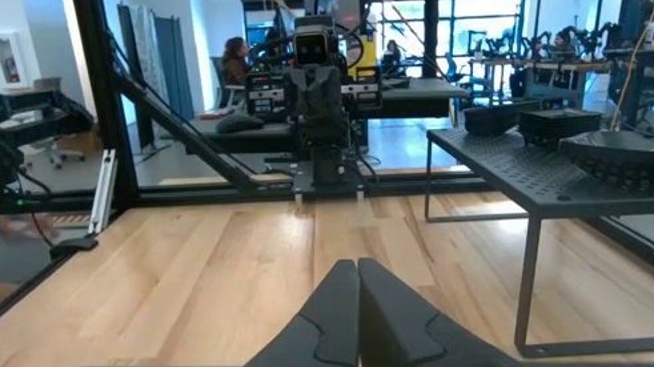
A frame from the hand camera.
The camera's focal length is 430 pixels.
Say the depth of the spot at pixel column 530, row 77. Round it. 4.5 m
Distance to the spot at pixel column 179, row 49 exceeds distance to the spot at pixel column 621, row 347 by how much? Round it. 4.3 m
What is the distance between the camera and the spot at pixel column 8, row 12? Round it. 3.8 m
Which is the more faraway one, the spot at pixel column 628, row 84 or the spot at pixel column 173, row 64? The spot at pixel column 173, row 64
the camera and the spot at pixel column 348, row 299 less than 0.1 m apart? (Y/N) Y
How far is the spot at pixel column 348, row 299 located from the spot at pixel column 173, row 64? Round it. 5.1 m
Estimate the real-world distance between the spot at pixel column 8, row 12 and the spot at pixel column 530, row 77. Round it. 4.9 m
